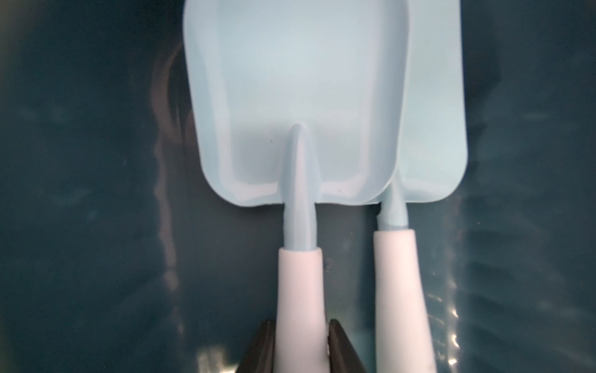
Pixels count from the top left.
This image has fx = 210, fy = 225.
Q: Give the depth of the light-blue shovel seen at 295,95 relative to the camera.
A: 83 millimetres
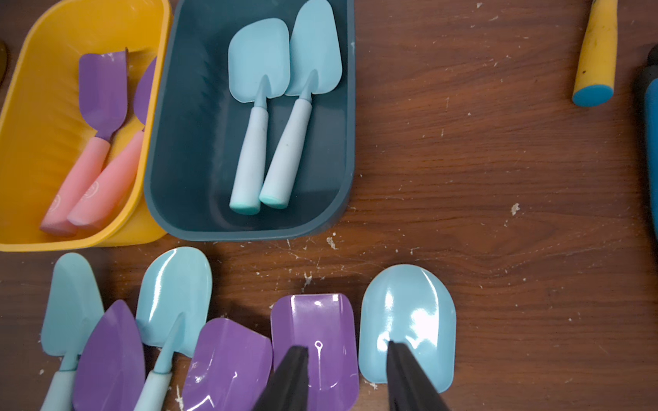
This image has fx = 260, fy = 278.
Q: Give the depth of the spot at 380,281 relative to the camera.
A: 210 millimetres
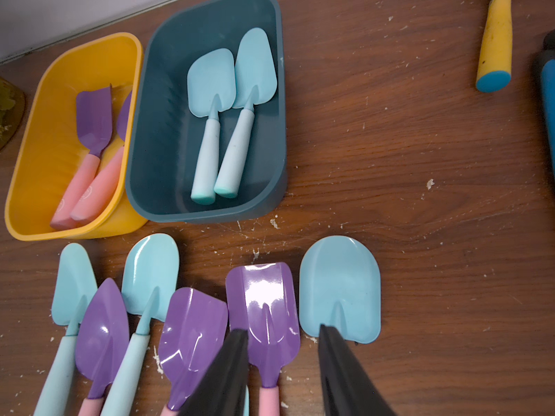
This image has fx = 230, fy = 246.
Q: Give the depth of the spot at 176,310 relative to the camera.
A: 238 millimetres
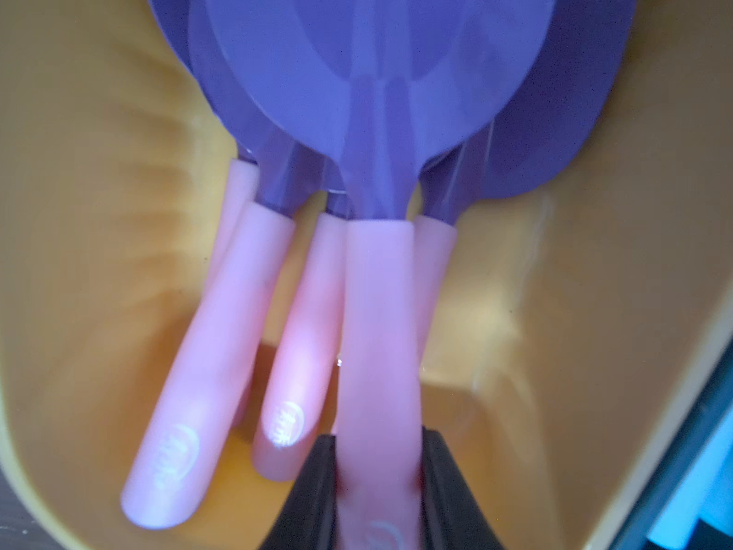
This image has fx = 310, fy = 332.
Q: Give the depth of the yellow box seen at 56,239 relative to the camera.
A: 85 millimetres
